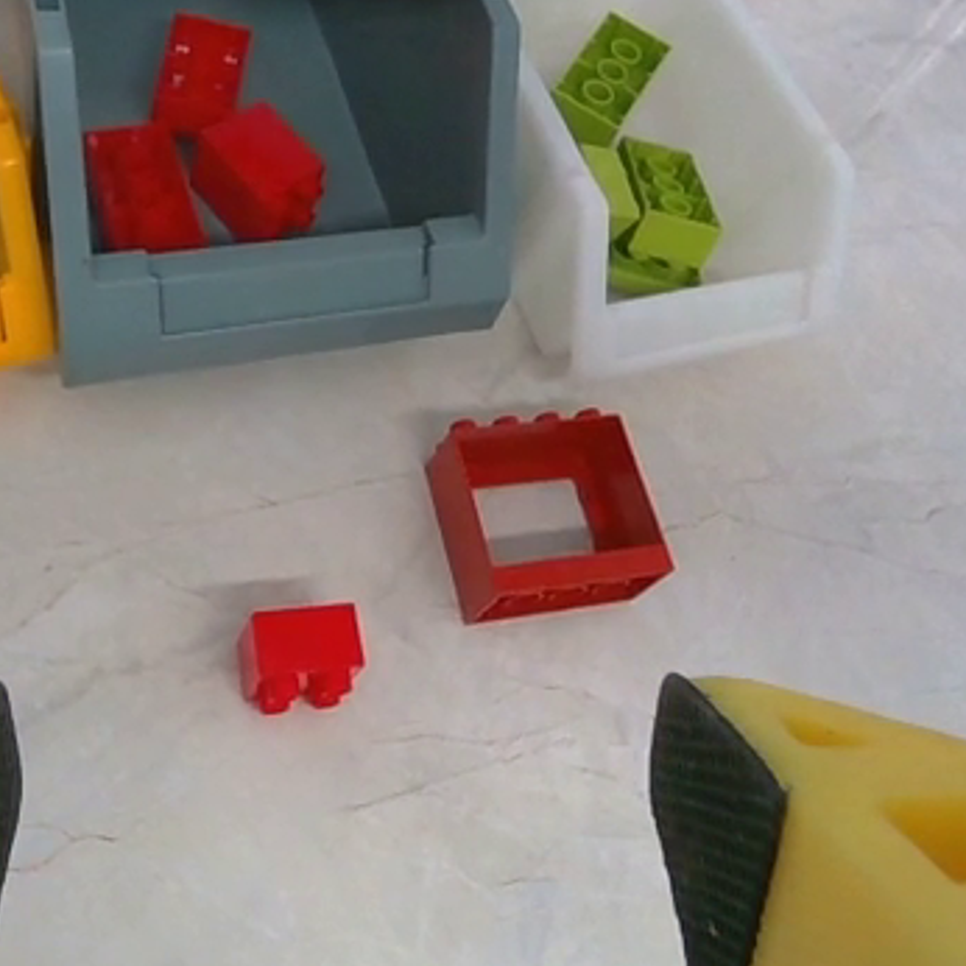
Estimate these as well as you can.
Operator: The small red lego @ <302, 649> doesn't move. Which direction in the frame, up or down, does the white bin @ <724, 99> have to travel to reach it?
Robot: down
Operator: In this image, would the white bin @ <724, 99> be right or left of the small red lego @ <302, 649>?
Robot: right
